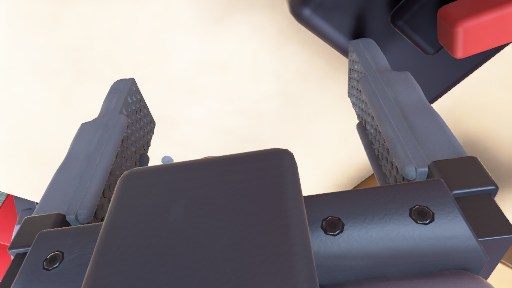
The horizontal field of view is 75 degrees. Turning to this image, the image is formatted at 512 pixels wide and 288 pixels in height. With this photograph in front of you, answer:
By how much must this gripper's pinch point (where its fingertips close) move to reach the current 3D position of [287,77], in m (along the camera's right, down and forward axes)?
(0.028, -0.019, 0.079)

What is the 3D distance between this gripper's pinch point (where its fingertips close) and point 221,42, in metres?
0.073

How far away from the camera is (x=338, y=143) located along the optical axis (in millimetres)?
281

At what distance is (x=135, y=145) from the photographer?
14.2 centimetres

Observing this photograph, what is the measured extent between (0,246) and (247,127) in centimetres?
169.4

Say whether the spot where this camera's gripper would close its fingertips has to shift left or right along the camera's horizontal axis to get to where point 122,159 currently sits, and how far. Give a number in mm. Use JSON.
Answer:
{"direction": "left", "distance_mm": 46}

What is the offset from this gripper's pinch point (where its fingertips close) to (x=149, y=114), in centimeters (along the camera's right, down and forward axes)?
(-4.5, 1.3, 0.4)

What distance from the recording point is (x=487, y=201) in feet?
0.256

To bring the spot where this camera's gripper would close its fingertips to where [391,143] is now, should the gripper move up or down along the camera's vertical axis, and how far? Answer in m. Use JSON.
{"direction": "down", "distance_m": 0.027}

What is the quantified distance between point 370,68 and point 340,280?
8.6 centimetres

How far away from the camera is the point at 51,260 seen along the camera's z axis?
7.3cm

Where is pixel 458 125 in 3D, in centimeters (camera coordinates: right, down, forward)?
(16.5, -1.5, 27.3)

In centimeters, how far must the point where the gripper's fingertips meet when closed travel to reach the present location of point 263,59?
7.6

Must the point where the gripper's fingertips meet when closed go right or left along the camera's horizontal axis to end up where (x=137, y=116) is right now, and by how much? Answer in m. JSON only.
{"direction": "left", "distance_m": 0.047}

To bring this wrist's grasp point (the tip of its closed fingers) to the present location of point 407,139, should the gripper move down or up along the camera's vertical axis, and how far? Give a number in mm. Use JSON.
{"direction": "down", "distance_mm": 26}

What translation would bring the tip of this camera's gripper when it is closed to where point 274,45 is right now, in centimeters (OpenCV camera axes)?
(1.7, -3.7, 6.3)

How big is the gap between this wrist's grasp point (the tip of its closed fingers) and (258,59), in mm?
75

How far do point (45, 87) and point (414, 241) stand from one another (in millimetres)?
251

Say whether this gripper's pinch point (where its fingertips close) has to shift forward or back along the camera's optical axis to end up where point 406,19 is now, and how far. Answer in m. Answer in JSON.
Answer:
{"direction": "back", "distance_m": 0.023}

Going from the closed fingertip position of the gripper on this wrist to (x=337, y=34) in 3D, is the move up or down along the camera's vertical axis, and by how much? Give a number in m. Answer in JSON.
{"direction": "up", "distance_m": 0.021}
